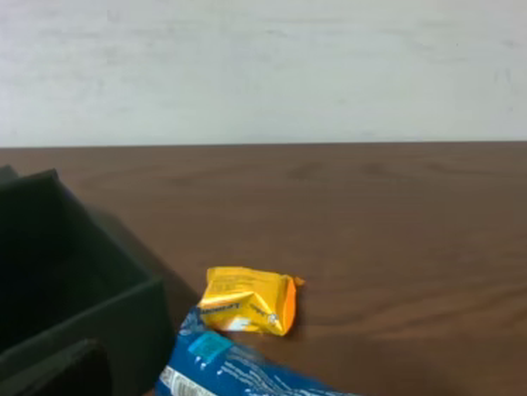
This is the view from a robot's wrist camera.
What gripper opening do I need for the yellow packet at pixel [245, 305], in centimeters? 4 cm
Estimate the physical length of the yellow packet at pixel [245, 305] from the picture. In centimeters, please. 6 cm
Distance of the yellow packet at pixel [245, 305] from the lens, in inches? 12 in
